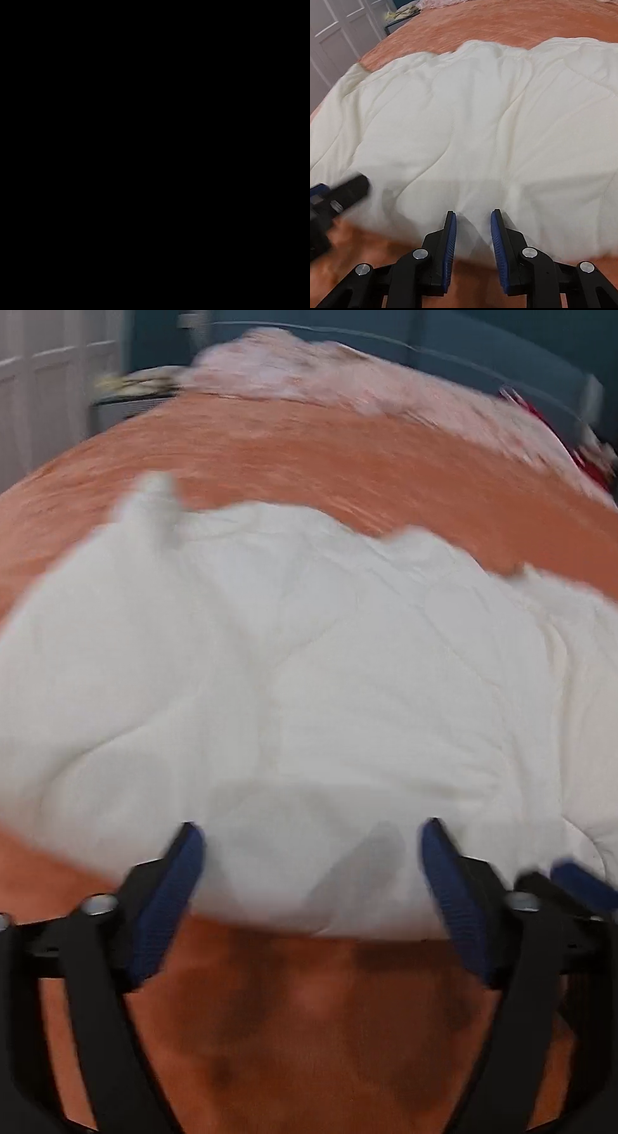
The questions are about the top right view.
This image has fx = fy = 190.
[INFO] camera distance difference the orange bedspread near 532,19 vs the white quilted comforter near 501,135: 31 cm
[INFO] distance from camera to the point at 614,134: 10 cm
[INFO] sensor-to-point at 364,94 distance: 21 cm
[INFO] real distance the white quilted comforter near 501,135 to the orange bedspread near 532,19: 53 cm
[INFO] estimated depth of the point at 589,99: 12 cm
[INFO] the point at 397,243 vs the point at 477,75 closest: the point at 397,243
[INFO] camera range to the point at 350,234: 16 cm
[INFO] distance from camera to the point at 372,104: 20 cm
